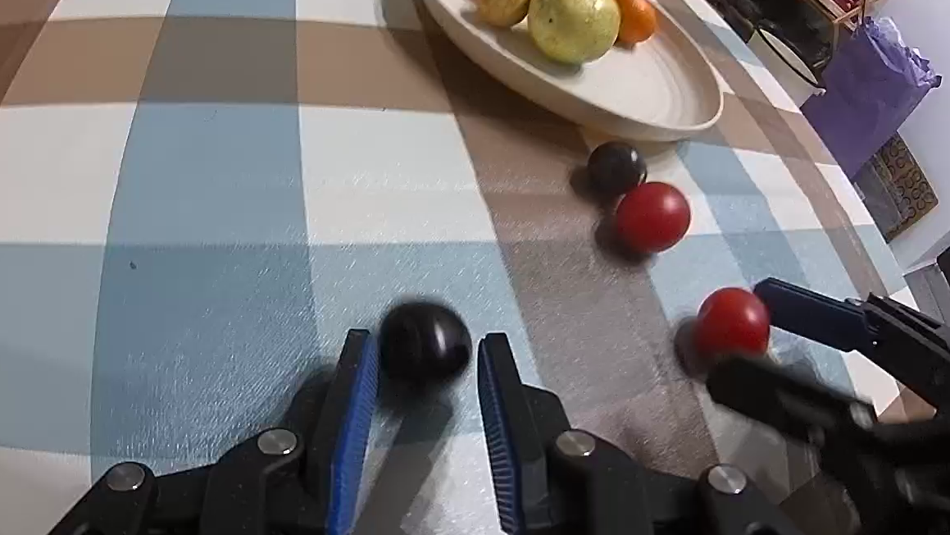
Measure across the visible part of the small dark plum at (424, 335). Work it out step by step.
True size ≈ 2.6 cm
Edge pixels: (423, 298), (427, 389)
Size in the image = √((427 - 423)² + (389 - 298)²) = 91 px
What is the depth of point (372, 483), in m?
0.136
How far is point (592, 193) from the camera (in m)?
0.244
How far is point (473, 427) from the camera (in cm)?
15.5
